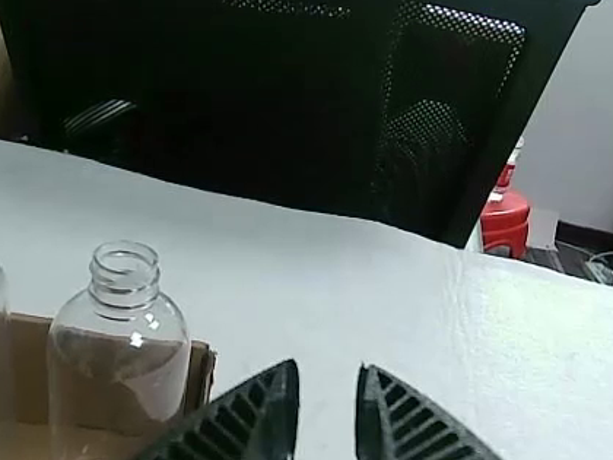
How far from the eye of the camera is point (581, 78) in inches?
83.41

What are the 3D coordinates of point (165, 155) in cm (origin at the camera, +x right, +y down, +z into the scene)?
(-14.8, -7.8, 70.8)

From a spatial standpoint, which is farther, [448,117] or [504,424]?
[448,117]

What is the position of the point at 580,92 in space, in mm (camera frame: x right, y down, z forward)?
(889, -445, 2138)

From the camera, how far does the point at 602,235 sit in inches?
89.81

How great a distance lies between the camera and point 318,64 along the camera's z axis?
60.2cm

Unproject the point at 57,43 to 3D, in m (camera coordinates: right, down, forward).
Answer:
(-0.236, -0.177, 0.658)

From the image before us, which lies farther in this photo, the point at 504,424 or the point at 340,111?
the point at 340,111

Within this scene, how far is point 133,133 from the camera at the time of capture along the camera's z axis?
700 mm

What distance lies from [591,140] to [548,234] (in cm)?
33.9

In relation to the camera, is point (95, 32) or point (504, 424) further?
point (95, 32)

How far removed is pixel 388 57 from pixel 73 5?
0.291 meters

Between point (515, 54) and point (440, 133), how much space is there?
0.327 ft

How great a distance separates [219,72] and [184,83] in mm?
40

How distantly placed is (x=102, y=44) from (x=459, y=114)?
33.9 cm

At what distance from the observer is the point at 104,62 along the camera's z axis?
0.654m

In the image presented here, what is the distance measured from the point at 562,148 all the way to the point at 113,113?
1.876 m

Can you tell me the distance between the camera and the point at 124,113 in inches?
27.14

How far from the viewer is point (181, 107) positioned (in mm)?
667

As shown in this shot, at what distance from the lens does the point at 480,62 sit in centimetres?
56.0

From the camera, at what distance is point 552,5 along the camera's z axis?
51.4 centimetres
